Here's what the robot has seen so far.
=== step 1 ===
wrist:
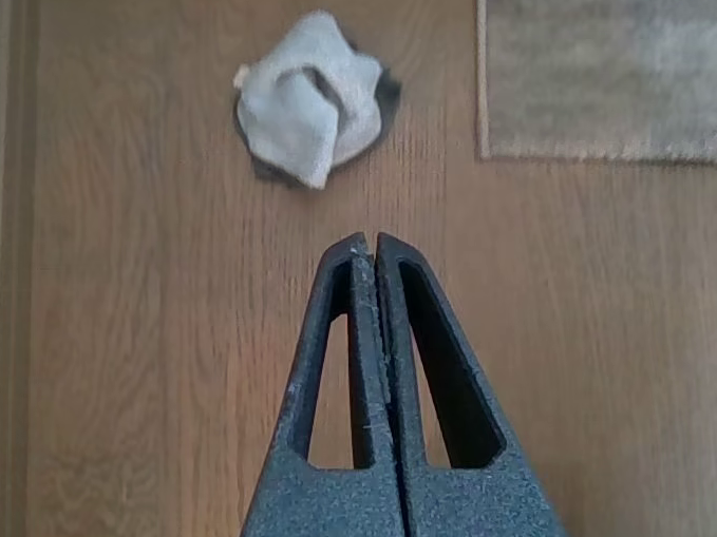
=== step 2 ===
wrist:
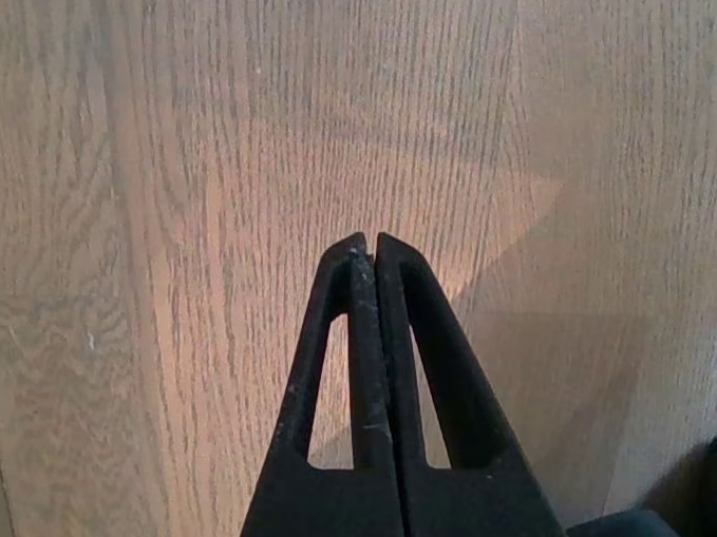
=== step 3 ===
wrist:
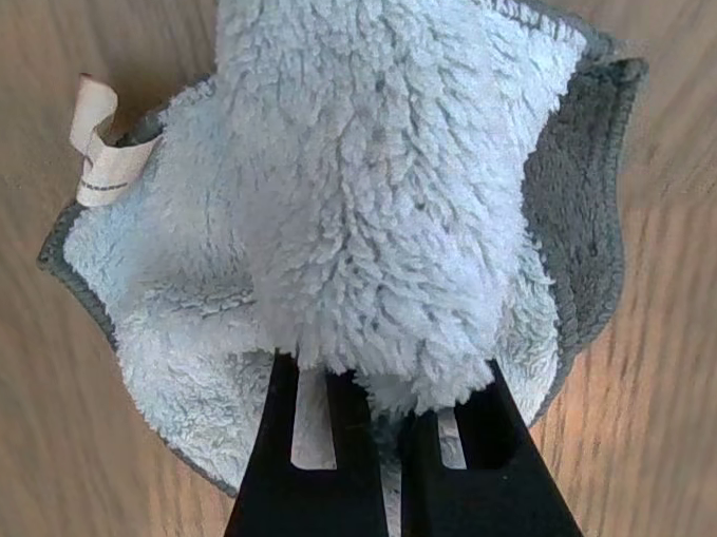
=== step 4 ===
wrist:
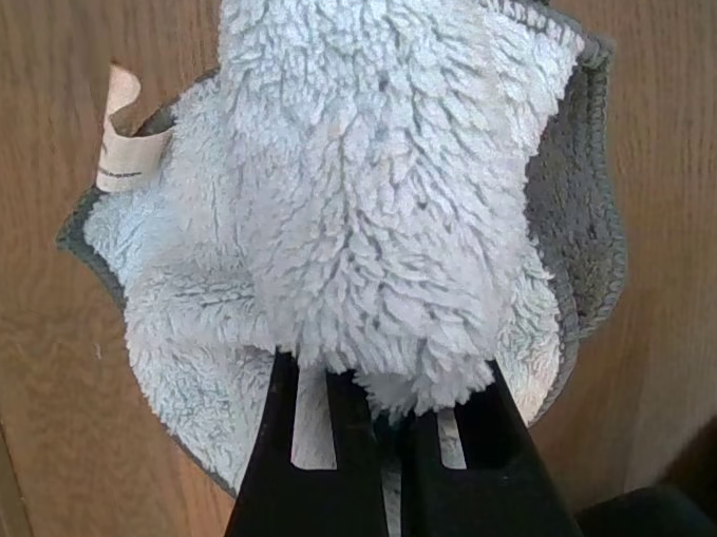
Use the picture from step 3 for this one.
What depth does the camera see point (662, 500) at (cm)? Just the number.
21.7
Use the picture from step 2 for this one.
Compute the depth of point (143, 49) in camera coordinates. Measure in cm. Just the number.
42.1
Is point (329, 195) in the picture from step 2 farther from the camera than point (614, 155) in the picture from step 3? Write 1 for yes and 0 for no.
1
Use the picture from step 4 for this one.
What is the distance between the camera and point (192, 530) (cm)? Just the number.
56.5
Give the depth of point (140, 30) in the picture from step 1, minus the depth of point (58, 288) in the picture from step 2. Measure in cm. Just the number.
14.2
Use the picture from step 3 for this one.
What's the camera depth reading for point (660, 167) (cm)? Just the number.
17.2
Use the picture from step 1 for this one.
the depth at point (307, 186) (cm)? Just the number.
62.1
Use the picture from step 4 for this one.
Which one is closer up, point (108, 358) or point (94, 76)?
point (94, 76)
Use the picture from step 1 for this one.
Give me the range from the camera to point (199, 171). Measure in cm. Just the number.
61.3
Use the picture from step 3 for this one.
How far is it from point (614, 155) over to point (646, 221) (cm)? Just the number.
4.1
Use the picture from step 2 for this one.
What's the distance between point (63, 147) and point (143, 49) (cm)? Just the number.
8.3
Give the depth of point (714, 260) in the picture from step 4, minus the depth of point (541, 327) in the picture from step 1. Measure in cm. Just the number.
-12.4
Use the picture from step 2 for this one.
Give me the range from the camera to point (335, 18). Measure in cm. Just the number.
42.5
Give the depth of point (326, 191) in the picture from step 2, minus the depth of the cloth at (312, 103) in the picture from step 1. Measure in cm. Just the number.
-9.2
